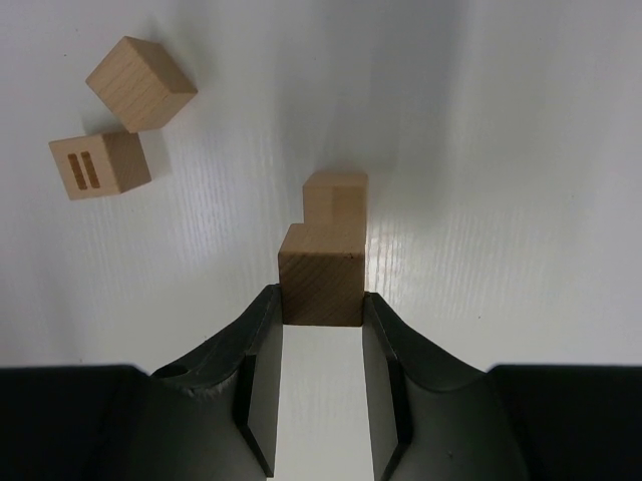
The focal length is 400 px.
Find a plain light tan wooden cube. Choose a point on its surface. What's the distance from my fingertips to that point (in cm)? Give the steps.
Where the fingertips would meet: pixel (320, 302), depth ≈ 14.9 cm
Plain light tan wooden cube: pixel (138, 82), depth ≈ 17.5 cm
Forward = object depth - fingertip depth = 17.5 - 14.9 = 2.6 cm
Right of the fingertips ≈ -8.2 cm
Down from the fingertips ≈ -9.4 cm
Straight-line distance = √(forward² + right² + down²) = √(2.6² + (-8.2)² + (-9.4)²) = 12.7 cm
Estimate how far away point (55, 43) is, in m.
0.200
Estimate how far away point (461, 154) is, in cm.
19.6
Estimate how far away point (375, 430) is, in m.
0.107
